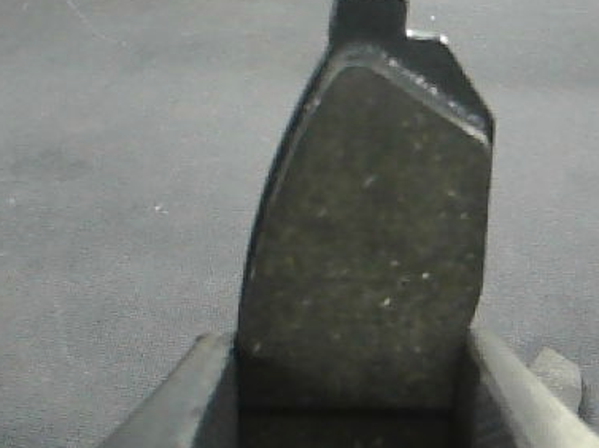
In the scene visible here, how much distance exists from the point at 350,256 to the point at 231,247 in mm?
465

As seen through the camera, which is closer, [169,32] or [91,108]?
[91,108]

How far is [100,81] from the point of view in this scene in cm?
80.5

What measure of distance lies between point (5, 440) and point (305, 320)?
0.391 m

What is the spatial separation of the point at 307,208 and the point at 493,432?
3.9 cm

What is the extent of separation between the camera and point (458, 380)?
11.6 centimetres

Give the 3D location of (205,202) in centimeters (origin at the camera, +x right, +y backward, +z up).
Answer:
(-7.3, -61.9, 1.7)

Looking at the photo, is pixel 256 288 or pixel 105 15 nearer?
pixel 256 288

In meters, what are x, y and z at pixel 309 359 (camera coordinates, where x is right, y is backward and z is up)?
(0.001, -0.116, -0.020)

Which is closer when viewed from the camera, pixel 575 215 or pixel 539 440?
pixel 539 440

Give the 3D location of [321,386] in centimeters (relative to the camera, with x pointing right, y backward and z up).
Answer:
(0.3, -11.7, -2.4)

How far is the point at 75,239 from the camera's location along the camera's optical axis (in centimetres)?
59.6

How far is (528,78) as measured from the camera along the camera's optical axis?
74.1 cm

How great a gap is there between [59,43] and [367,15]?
0.843m

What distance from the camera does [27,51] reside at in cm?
87.6

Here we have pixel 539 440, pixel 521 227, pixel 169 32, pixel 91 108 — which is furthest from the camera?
pixel 169 32

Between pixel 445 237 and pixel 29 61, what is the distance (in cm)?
82.6

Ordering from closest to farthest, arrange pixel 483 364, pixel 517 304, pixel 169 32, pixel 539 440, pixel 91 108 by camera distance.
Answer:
1. pixel 539 440
2. pixel 483 364
3. pixel 517 304
4. pixel 91 108
5. pixel 169 32

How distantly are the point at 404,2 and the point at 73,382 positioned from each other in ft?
1.381

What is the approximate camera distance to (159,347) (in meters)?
0.500

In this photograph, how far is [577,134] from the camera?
656 millimetres

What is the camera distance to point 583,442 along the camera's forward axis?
0.292ft

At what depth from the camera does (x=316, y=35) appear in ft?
2.747
